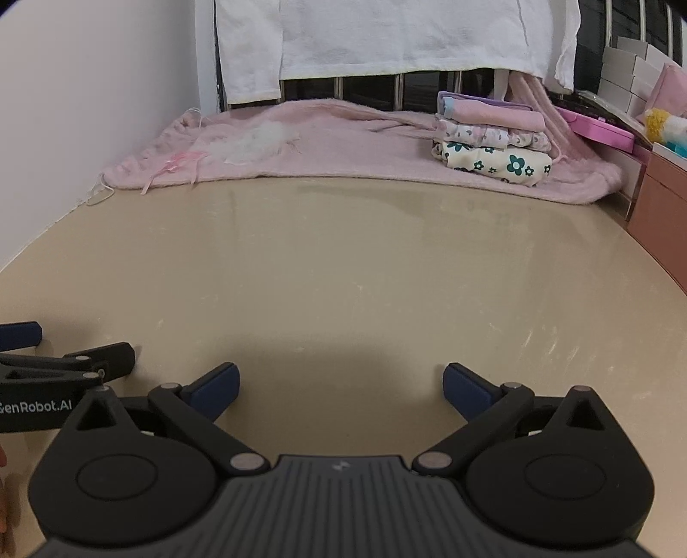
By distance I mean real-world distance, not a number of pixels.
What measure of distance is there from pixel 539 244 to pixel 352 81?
0.560 m

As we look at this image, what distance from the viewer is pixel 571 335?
0.182m

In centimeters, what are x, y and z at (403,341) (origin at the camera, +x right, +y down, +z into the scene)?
(3.5, 2.9, 18.3)

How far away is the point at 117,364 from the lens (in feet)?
0.470

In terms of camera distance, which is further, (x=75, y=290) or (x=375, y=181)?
(x=375, y=181)

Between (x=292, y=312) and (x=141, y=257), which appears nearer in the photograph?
(x=292, y=312)

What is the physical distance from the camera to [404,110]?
638mm

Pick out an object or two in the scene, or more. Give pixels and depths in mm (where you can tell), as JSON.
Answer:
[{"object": "pink blanket", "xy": [343, 147], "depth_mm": 465}, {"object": "pink box", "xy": [600, 133]}, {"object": "brown cabinet", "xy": [660, 207]}]

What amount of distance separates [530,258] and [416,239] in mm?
110

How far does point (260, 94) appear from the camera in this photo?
0.560 m

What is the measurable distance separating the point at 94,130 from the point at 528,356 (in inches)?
27.29

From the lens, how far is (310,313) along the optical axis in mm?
203

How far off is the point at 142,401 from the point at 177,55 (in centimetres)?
87.3

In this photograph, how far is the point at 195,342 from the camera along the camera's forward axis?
18.0 centimetres

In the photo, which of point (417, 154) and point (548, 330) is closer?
point (548, 330)

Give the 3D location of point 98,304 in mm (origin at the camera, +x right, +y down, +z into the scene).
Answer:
(-197, 10, 206)

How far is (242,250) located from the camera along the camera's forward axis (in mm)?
263

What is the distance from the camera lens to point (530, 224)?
31.3 cm
